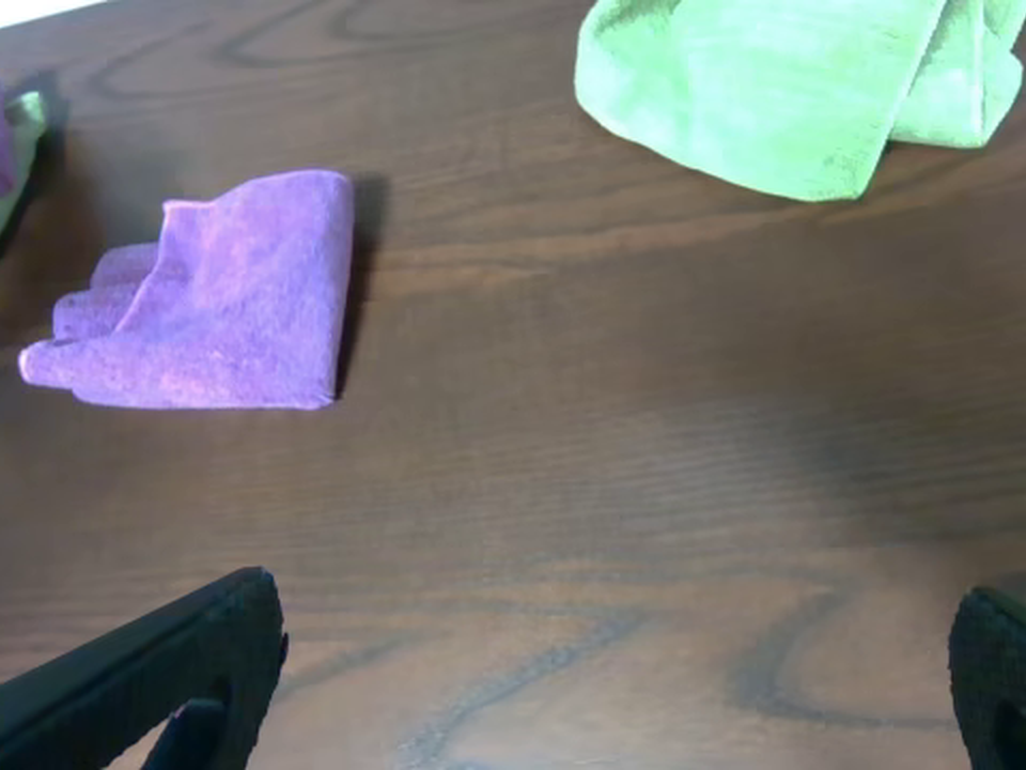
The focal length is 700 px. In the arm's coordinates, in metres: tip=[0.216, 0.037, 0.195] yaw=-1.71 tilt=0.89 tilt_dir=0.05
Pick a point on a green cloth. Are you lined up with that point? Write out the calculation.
Green cloth: pixel (764, 88)
Where the gripper would land if lowered vertically: (726, 684)
Error right in the picture ~ 0.039 m
Error up in the picture ~ 0.285 m
Picture right, in the arm's axes = (cos(yaw), sin(yaw)) = (cos(-1.71), sin(-1.71)) = (-0.139, -0.990)
Picture up, in the arm's axes = (-sin(yaw), cos(yaw)) = (0.990, -0.139)
Move = error right * picture right + error up * picture up = 0.039 * (-0.139, -0.990) + 0.285 * (0.990, -0.139) = (0.277, -0.078) m
Target = tip + move = (0.216, 0.037) + (0.277, -0.078) = (0.493, -0.041) m
Length of the move = sqrt(0.277**2 + (-0.078)**2) = 0.288 m
Lined up (within 0.02 m)? 0.288 >= 0.02, so no
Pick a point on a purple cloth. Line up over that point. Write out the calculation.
Purple cloth: pixel (199, 328)
Where the gripper would land if lowered vertically: (726, 684)
Error right in the picture ~ -0.259 m
Error up in the picture ~ 0.168 m
Picture right, in the arm's axes = (cos(yaw), sin(yaw)) = (cos(-1.71), sin(-1.71)) = (-0.139, -0.990)
Picture up, in the arm's axes = (-sin(yaw), cos(yaw)) = (0.990, -0.139)
Move = error right * picture right + error up * picture up = -0.259 * (-0.139, -0.990) + 0.168 * (0.990, -0.139) = (0.202, 0.233) m
Target = tip + move = (0.216, 0.037) + (0.202, 0.233) = (0.418, 0.270) m
Length of the move = sqrt(0.202**2 + 0.233**2) = 0.308 m
Lined up to begin with (within 0.02 m)? 0.308 >= 0.02, so no
